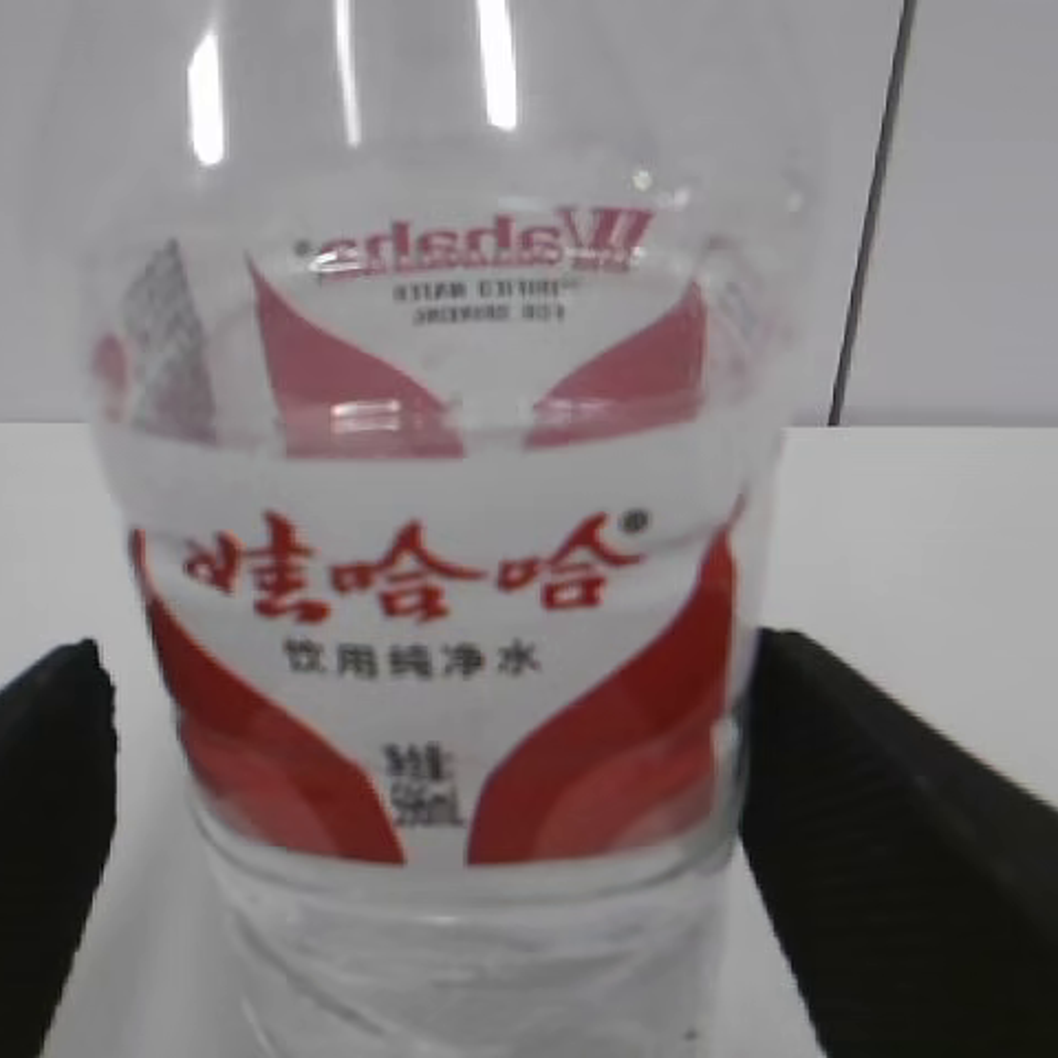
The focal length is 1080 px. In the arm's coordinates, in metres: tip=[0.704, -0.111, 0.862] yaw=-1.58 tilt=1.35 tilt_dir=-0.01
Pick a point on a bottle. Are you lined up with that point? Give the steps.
Bottle: at (386, 611)
Going straight down, the gripper lands: below the image
Offset right in the image ≈ -0.003 m
Offset up in the image ≈ -0.021 m, ignoring height (the point only appears above the landing spot because of the viewpoint)
Image right, in the arm's axes = (cos(yaw), sin(yaw)) = (cos(-1.58), sin(-1.58)) = (-0.009, -1.000)
Image up, in the arm's axes = (-sin(yaw), cos(yaw)) = (1.000, -0.009)
Move = offset right × image right + offset up × image up = -0.003 × (-0.009, -1.000) + (-0.021) × (1.000, -0.009) = (-0.021, 0.003) m
Target = tip + move = (0.704, -0.111) + (-0.021, 0.003) = (0.683, -0.108) m
Length of the move = √((-0.021)² + 0.003²) = 0.021 m
Lined up (within 0.02 m)? 0.021 ≥ 0.02, so no
